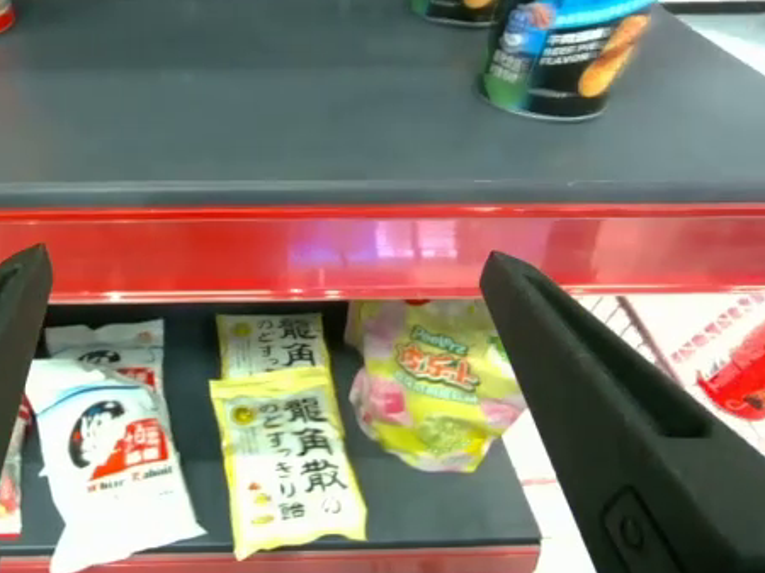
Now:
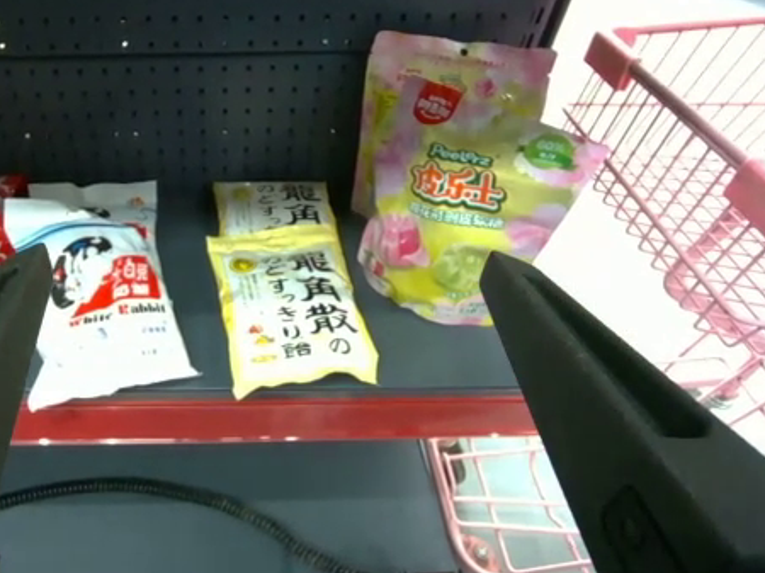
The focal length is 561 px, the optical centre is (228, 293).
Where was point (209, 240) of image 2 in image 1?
[212, 384]
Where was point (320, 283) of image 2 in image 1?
[314, 435]
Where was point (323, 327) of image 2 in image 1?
[316, 484]
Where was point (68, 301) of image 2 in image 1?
[85, 462]
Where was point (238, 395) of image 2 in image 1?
[240, 557]
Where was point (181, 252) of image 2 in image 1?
[186, 390]
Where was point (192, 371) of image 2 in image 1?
[198, 529]
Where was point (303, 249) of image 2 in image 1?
[299, 394]
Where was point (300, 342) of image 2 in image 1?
[294, 502]
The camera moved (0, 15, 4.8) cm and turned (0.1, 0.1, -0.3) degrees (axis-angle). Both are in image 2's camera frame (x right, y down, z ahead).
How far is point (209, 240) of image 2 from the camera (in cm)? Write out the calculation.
In image 1: (212, 384)
Lens distortion: small
With the camera's turn undone = (212, 384) rotated by (-0.1, -0.1, 0.3) degrees = (211, 385)
Disparity in y = 385 - 240 = 145 px
Pixels from centre = 385 - 293 = 92 px
Depth = (focal length * move down - pixels from centre * move ahead) / disparity = (561 * 15 - 92 * 4.8) / 145 = (8415 - 441.6) / 145 = 7973.4 / 145 = 55.0 cm
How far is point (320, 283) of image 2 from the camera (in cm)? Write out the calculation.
In image 1: (314, 435)
Lens distortion: small
With the camera's turn undone = (314, 435) rotated by (-0.1, -0.1, 0.3) degrees = (312, 436)
Disparity in y = 436 - 283 = 153 px
Pixels from centre = 436 - 293 = 143 px
Depth = (focal length * move down - pixels from centre * move ahead) / disparity = (561 * 15 - 143 * 4.8) / 153 = (8415 - 686.4) / 153 = 7728.6 / 153 = 50.5 cm
